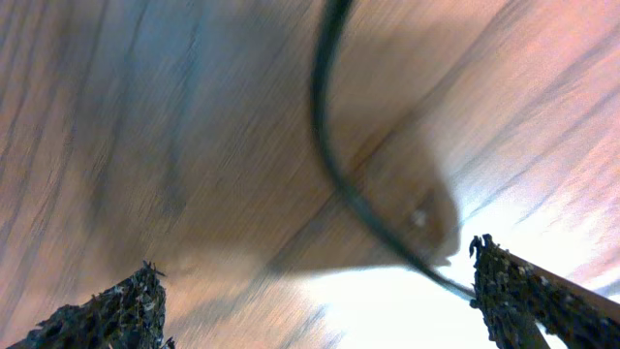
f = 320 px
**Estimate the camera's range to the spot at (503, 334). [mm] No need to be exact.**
around 72 millimeters

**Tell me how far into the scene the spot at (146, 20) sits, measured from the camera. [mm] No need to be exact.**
around 94 millimeters

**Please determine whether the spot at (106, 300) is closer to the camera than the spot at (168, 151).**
yes

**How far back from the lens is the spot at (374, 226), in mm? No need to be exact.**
around 107 millimeters

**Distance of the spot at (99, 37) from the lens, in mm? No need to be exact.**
around 95 millimeters

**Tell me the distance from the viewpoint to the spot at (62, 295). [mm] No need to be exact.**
around 113 millimeters

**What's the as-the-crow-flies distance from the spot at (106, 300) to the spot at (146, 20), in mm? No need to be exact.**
around 79 millimeters

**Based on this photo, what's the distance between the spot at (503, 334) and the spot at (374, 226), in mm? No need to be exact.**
around 46 millimeters

